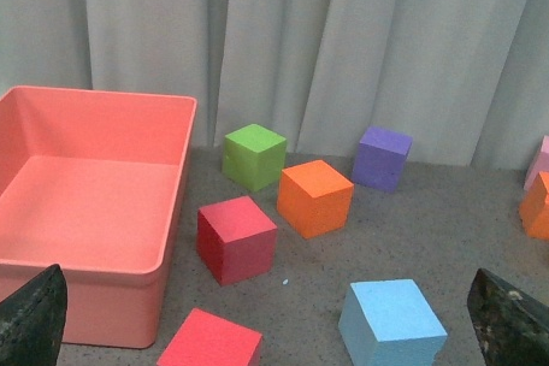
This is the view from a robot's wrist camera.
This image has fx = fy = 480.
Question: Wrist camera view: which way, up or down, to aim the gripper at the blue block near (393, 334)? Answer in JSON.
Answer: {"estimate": "down"}

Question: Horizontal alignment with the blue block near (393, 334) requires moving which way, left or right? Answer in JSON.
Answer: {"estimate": "right"}

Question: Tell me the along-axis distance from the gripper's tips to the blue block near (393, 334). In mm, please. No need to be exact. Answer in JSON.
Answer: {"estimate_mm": 194}

